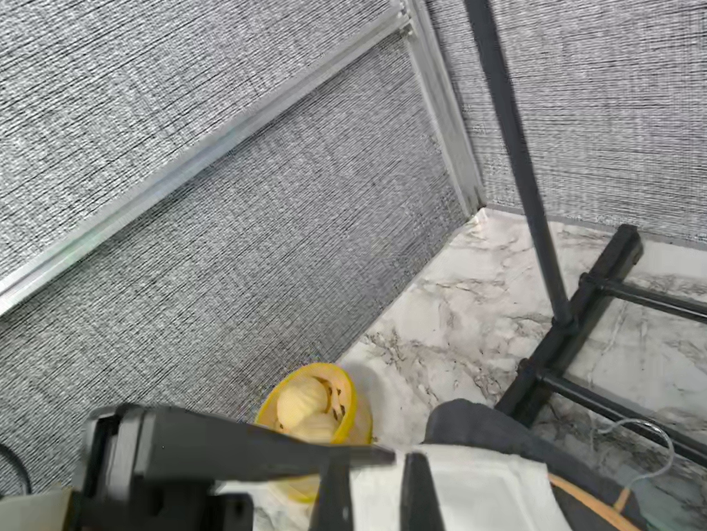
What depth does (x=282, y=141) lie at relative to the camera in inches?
26.97

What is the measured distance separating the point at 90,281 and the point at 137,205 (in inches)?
4.33

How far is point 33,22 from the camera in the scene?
1.601 ft

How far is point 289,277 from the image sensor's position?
2.445 feet

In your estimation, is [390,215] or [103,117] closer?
[103,117]

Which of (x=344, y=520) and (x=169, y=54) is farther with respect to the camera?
(x=169, y=54)

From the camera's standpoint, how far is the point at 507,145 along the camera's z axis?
0.42 meters

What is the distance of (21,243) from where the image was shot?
533 millimetres

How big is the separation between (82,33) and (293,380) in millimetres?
505

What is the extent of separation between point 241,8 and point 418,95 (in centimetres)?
35.6

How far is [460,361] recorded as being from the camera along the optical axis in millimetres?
659

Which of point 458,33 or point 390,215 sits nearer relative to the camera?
point 458,33

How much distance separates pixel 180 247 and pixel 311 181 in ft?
0.75

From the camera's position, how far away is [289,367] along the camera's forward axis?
2.562ft

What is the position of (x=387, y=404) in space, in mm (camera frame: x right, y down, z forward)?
(53, 194, 664)

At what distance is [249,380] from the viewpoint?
74.4cm

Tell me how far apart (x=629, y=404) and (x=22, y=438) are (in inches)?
29.45

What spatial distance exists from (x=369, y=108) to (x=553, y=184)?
0.36 metres

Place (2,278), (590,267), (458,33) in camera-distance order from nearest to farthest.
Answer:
(2,278)
(590,267)
(458,33)

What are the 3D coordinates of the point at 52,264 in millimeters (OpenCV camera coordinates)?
(-359, -3, 540)

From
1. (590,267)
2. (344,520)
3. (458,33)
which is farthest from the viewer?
(458,33)

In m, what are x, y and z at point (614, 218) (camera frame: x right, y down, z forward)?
(0.436, -0.074, 0.694)

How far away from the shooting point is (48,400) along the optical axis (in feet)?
1.93
